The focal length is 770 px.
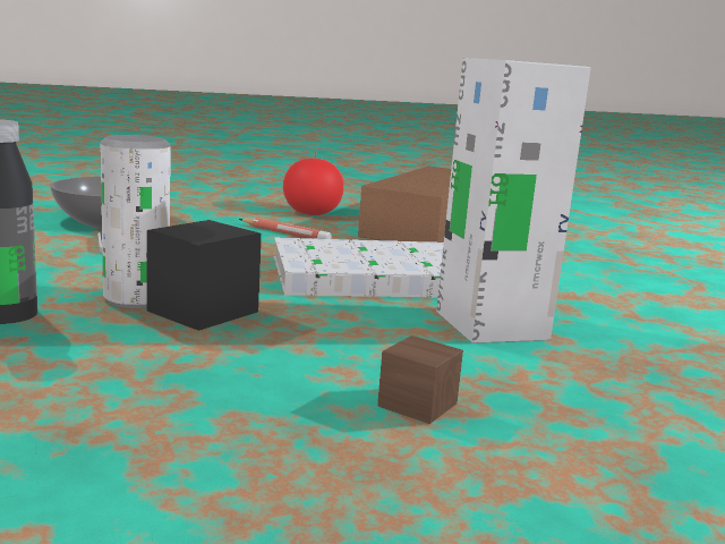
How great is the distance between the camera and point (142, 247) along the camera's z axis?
0.609 m

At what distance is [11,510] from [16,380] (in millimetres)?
148

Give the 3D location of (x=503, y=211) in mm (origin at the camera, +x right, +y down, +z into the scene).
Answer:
(106, -45, 578)

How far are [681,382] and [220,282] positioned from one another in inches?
13.74

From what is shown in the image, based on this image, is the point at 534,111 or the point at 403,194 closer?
the point at 534,111

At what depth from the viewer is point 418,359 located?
462mm

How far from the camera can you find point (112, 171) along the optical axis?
0.592m

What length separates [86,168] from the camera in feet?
4.142

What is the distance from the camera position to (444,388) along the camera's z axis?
1.545 feet

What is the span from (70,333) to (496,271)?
32.0 centimetres

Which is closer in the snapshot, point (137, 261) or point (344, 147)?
point (137, 261)

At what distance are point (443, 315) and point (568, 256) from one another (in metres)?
0.312

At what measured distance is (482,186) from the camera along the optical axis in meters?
0.583

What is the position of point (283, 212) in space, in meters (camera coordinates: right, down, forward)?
(-0.106, -0.080, 1.036)

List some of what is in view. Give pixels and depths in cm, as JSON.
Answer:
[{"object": "marker", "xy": [288, 229], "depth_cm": 90.7}, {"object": "box", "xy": [510, 197], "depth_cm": 57.6}]

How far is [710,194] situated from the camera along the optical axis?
150.6 centimetres

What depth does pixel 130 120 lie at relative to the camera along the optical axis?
204.3 cm

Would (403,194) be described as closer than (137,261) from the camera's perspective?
No
